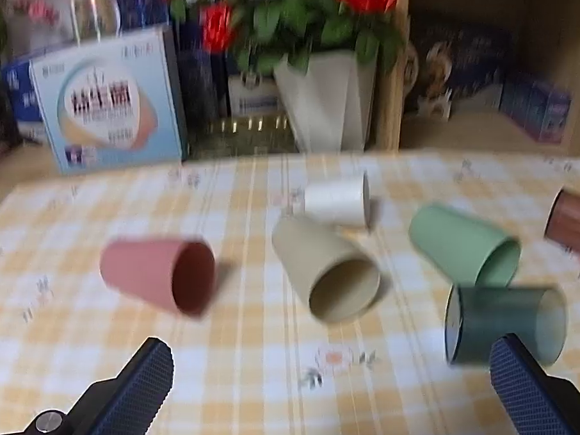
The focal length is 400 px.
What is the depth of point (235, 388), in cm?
28.8
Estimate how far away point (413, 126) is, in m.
0.767
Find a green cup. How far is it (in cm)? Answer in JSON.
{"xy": [468, 248], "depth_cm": 33.8}
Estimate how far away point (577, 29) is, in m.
0.603
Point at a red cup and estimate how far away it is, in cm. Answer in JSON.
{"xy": [169, 275], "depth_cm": 30.2}
